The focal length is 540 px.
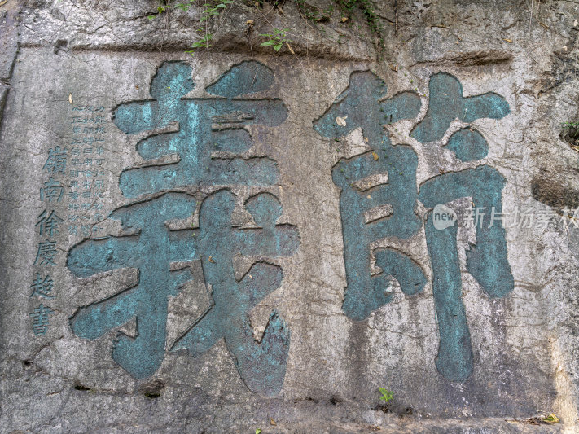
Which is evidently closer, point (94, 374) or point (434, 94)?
point (94, 374)

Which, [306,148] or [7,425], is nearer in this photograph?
[7,425]

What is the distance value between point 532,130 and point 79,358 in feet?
10.8

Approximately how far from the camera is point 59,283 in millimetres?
3157

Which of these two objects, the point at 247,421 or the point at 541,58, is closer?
the point at 247,421

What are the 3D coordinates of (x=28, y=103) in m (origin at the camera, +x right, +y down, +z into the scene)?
(-1.67, -0.73, 3.45)

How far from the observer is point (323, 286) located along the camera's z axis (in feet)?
11.0

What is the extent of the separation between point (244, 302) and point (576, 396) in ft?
6.63

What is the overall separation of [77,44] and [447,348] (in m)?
3.08

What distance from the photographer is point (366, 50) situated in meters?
3.82

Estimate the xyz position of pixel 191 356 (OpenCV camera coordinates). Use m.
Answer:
(-0.56, 0.80, 3.12)

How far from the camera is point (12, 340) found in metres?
3.06

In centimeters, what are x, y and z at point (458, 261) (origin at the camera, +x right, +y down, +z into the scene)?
(109, 29, 351)

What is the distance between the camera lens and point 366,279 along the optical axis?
134 inches

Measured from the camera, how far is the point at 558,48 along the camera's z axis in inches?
154

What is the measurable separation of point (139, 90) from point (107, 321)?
1.49m

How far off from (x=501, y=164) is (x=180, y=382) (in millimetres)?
2535

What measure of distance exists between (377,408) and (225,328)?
1006 millimetres

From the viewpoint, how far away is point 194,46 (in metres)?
3.55

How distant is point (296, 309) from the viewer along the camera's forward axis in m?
3.28

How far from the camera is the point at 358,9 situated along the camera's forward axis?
3.91m
